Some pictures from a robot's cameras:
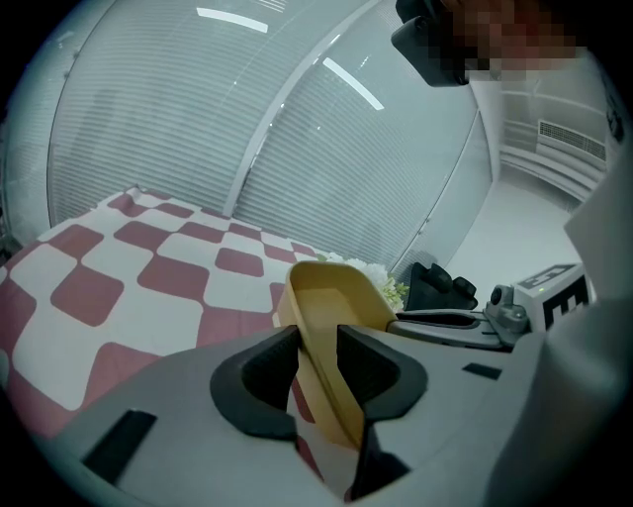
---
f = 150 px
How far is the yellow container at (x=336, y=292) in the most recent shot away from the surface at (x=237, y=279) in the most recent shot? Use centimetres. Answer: 14.6 cm
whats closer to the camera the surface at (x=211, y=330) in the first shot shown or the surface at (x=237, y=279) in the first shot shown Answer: the surface at (x=211, y=330) in the first shot shown
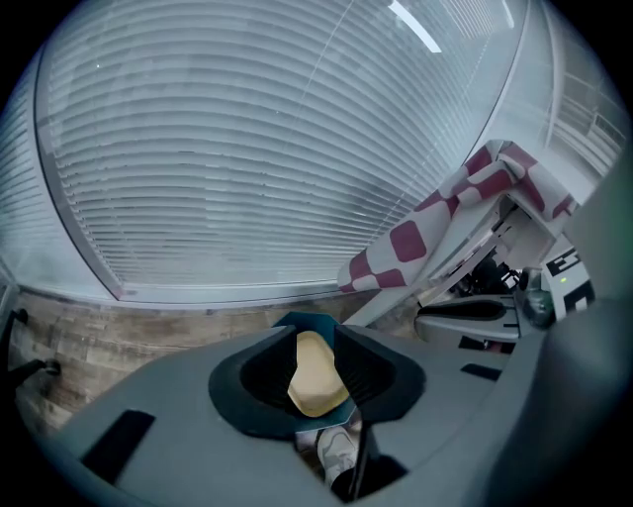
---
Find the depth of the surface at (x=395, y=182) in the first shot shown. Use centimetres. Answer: 68.3 cm
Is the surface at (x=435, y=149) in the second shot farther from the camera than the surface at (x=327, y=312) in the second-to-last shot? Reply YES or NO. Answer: YES
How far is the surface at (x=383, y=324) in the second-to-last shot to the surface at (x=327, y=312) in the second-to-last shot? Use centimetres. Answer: 6.1 cm
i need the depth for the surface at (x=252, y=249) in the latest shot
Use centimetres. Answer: 46.7 cm
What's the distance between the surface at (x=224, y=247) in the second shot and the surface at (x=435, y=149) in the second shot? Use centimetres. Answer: 73.4 cm
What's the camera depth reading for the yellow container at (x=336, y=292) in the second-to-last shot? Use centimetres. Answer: 15.9 cm
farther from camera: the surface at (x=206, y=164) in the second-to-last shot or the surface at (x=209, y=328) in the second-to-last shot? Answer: the surface at (x=206, y=164) in the second-to-last shot
